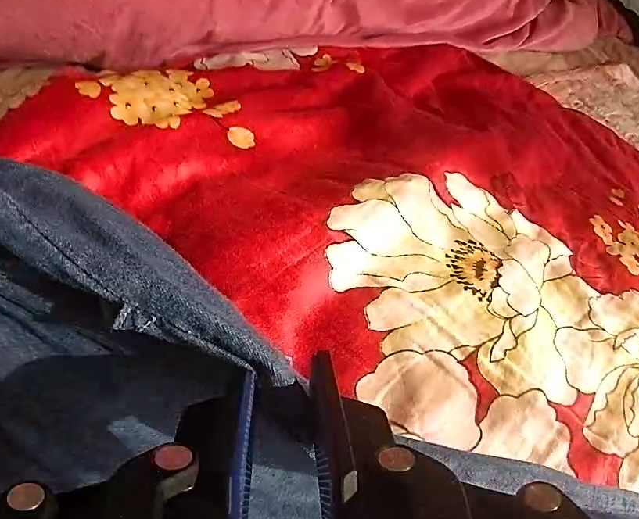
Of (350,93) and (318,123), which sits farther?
(350,93)

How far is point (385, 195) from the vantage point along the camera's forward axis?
0.820 ft

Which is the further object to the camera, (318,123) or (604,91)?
(604,91)

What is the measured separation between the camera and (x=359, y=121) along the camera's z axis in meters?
0.34

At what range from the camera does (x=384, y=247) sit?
23.6 centimetres

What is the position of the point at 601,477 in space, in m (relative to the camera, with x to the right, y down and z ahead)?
(0.131, 0.100, 0.177)

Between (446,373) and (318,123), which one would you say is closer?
(446,373)

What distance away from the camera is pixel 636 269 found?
28.9 centimetres

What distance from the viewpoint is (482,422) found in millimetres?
189

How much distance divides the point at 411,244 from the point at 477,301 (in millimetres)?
45

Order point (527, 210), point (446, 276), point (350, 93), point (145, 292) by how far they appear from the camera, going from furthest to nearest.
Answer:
point (350, 93), point (527, 210), point (446, 276), point (145, 292)

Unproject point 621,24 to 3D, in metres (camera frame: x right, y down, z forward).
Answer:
(0.870, -0.649, 1.043)

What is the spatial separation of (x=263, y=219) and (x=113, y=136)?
0.401 feet

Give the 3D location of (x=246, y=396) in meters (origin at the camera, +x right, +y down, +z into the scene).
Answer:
(-0.015, 0.030, 0.100)

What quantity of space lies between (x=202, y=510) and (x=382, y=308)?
0.514ft

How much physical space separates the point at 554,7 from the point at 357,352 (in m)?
0.80

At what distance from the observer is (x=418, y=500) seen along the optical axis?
6.7 centimetres

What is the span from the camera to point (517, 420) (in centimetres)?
19.2

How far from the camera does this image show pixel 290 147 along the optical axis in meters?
0.30

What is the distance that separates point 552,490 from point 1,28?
0.41m

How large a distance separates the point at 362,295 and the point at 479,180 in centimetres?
13.3

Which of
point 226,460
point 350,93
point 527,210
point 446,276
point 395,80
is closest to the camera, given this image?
point 226,460

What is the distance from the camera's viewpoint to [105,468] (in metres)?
0.13
